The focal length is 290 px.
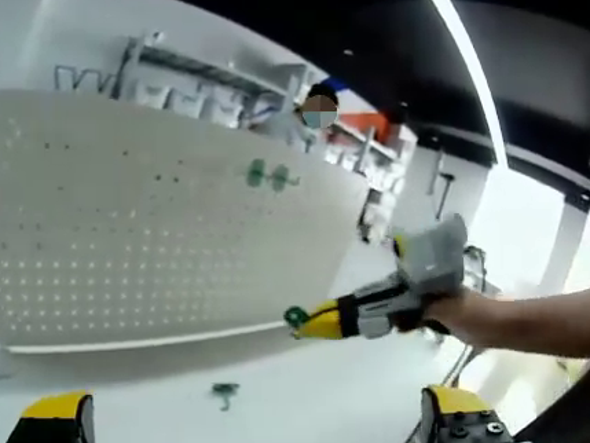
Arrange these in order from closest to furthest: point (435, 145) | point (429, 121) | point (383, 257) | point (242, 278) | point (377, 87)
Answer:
1. point (242, 278)
2. point (383, 257)
3. point (377, 87)
4. point (429, 121)
5. point (435, 145)

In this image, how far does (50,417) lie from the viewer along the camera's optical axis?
0.171ft

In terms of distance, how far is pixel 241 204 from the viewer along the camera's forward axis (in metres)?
0.459

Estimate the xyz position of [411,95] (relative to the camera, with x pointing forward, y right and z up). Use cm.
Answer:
(357.7, 165.4, 176.4)

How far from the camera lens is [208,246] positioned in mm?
443

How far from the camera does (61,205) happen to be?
0.274 m

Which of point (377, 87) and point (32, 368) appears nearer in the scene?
point (32, 368)

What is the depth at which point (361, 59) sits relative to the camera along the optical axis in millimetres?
3033

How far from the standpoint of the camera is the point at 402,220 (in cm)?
492.7

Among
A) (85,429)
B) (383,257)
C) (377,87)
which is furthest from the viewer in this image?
(377,87)

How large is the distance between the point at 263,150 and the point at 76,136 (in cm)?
27.7

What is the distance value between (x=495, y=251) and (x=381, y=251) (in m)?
3.445

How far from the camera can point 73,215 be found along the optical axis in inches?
11.35

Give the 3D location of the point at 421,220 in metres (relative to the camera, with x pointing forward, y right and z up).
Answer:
(4.707, 2.180, 0.062)

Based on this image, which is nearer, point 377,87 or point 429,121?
point 377,87

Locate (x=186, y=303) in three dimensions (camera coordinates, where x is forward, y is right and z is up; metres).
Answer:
(0.448, -0.180, -0.135)

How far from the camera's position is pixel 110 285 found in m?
0.348

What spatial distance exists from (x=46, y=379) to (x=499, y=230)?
542.3 cm

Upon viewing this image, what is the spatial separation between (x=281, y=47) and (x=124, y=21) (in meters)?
1.804

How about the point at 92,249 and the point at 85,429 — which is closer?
the point at 85,429

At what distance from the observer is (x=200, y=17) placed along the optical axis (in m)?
2.333

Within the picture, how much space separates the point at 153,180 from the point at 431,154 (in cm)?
541.4

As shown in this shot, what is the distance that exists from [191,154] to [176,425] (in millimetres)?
367
